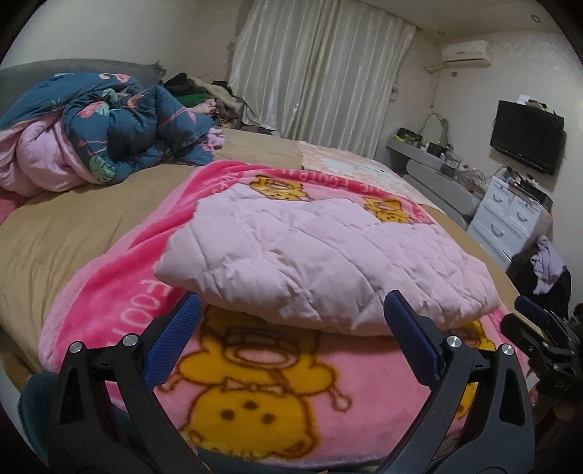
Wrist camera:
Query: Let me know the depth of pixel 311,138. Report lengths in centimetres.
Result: About 275.9 centimetres from the camera.
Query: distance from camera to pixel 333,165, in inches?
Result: Around 48.2 inches.
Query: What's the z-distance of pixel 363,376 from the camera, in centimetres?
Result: It's roughly 23.9 centimetres from the lens.
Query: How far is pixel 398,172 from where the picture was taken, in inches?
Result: Looks like 112.1 inches.
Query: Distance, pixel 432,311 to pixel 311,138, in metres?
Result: ~2.838 metres
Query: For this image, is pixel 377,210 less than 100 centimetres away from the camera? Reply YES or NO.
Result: YES
